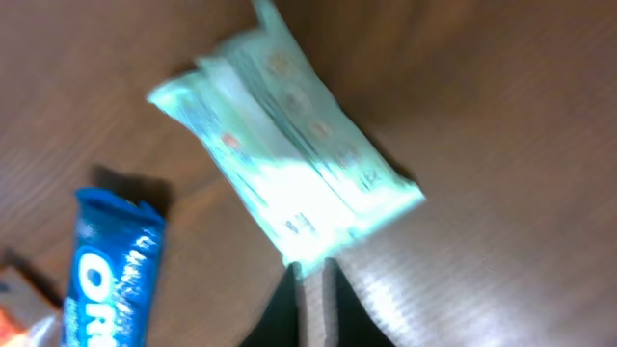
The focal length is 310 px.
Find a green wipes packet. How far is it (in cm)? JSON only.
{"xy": [322, 191], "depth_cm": 17.3}
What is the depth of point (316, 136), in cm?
16.9
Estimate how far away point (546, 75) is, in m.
0.151
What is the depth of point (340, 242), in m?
0.181
